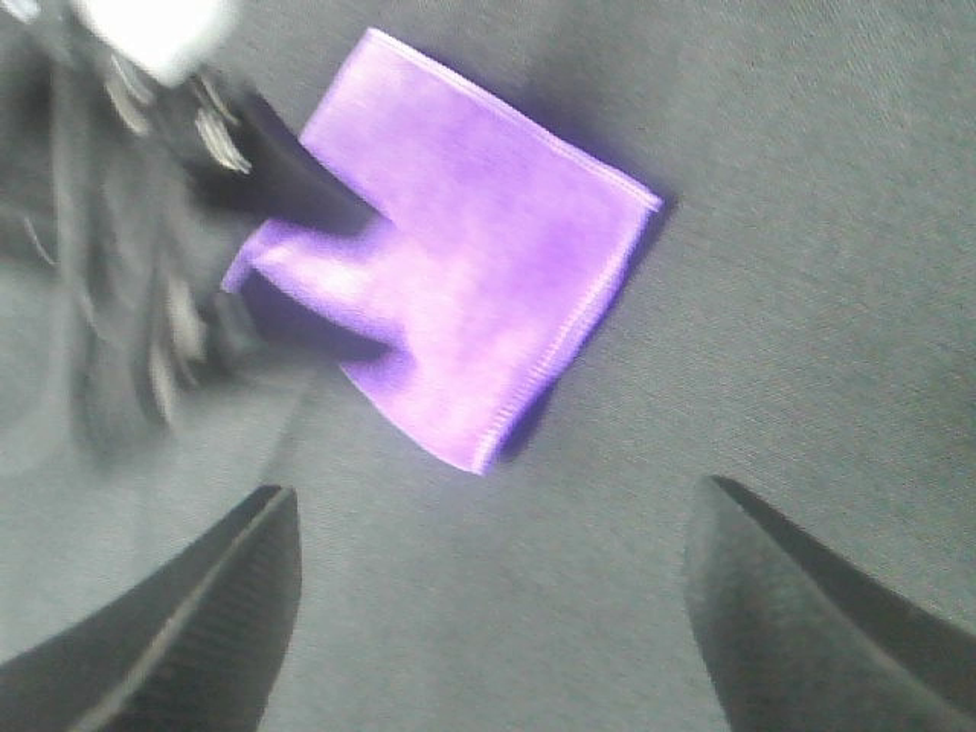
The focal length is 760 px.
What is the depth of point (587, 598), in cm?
34.9
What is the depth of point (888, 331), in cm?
31.5
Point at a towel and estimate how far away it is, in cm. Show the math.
Pixel: (459, 275)
Endpoints: (356, 384), (519, 113)
Size in the image = √((519 − 356)² + (384 − 113)²) = 316 px
Physical size ≈ 15.6 cm
Distance = focal length × physical size ÷ size in the image = 760 × 15.6 ÷ 316 = 37.5 cm
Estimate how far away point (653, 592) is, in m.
0.340
